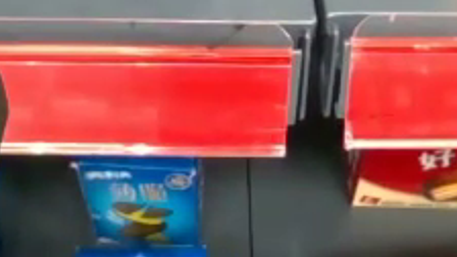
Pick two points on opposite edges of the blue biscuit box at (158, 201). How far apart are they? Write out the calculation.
Actual size ≈ 9.2 cm
Endpoints: (86, 201), (200, 201)
Apparent size = 200 − 86 = 114 px
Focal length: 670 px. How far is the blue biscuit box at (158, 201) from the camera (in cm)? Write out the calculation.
Distance from the camera = focal length × actual size / apparent size = 670 × 9.2 / 114 = 54.1 cm
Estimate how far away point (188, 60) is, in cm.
22.9
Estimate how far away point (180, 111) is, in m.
0.241
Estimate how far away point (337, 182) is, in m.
0.660
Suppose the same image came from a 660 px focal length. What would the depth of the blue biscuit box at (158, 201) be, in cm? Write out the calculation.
Distance from the camera = focal length × actual size / apparent size = 660 × 9.2 / 114 = 53.3 cm
